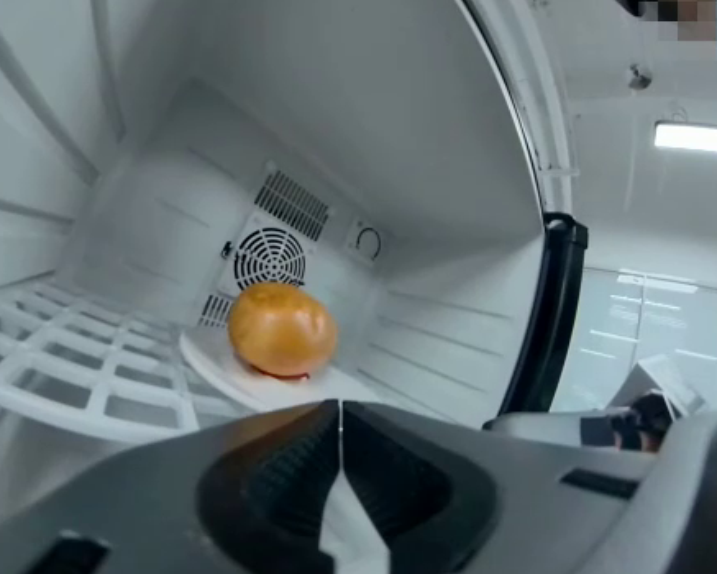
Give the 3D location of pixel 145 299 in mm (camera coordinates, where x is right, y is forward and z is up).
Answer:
(-190, 177, -12)

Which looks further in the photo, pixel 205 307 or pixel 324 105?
pixel 205 307

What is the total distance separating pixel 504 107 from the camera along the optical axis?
0.440 feet

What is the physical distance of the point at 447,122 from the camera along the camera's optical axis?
164 mm

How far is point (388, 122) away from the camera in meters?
0.183

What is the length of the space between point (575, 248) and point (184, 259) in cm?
41.5

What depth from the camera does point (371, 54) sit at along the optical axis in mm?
127

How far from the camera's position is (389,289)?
36.2cm

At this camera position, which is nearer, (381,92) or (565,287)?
(381,92)

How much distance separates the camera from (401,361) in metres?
0.308

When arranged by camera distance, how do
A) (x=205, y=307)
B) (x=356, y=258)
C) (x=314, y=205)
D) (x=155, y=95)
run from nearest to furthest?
(x=155, y=95) < (x=205, y=307) < (x=314, y=205) < (x=356, y=258)

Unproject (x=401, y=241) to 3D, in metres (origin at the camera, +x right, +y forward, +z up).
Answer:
(0.066, 0.375, 0.069)

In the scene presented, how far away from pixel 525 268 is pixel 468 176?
123 millimetres

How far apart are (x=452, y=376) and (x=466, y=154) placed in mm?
225

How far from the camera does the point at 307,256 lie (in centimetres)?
28.5

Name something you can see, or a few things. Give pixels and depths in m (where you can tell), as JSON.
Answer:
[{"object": "round fan grille", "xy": [266, 255], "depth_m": 0.246}, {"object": "white plate", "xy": [250, 382]}, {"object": "white grid shelf", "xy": [15, 371]}]

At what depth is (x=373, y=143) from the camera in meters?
0.214

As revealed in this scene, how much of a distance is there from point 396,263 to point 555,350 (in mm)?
235
